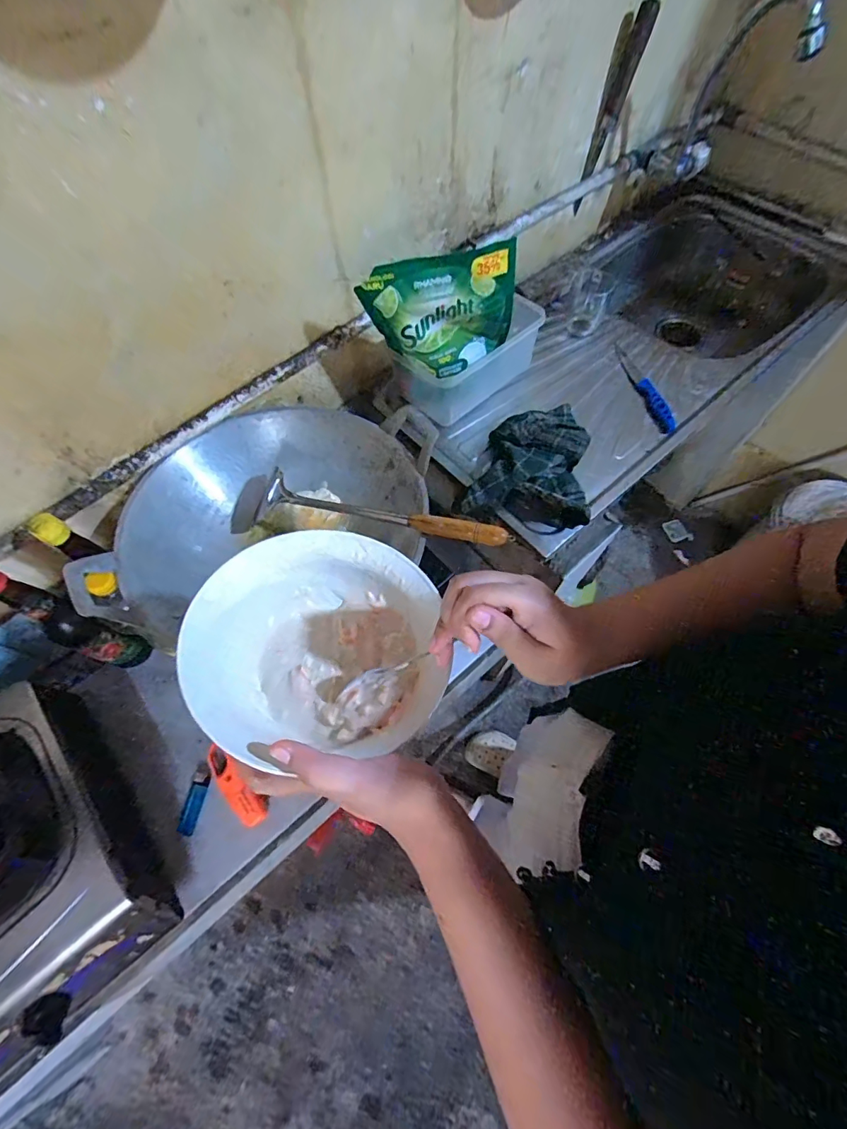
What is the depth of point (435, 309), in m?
0.615
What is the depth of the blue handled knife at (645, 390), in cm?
80.4
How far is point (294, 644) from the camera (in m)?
0.319
